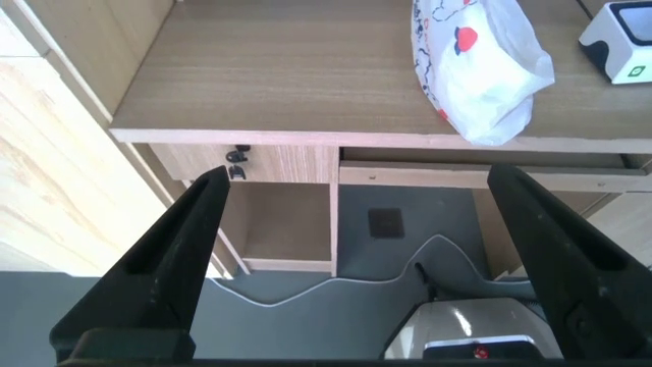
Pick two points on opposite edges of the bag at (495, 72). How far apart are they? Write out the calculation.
True span ≈ 17.4 cm
Edges: (417, 72), (553, 72)
Apparent span = 553 − 417 = 136 px
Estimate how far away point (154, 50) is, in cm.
53.5
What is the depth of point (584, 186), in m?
0.547
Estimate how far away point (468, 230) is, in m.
1.103
